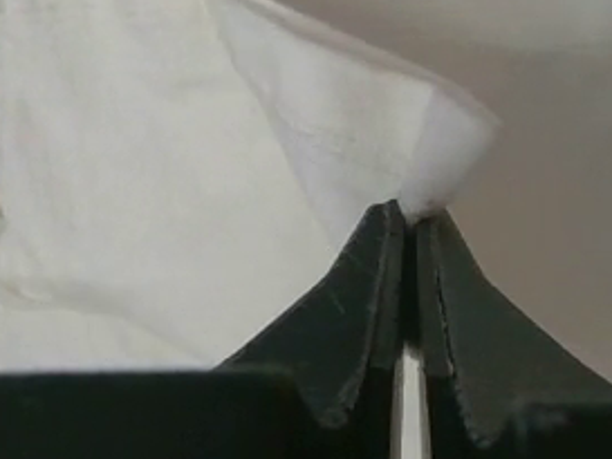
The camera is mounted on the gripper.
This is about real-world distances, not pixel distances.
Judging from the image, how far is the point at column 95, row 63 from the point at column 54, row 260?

2.8 inches

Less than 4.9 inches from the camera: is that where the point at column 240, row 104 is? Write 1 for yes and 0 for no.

0

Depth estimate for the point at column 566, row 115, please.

7.5 inches

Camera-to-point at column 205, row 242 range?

10.5 inches

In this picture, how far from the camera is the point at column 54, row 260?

11.6 inches

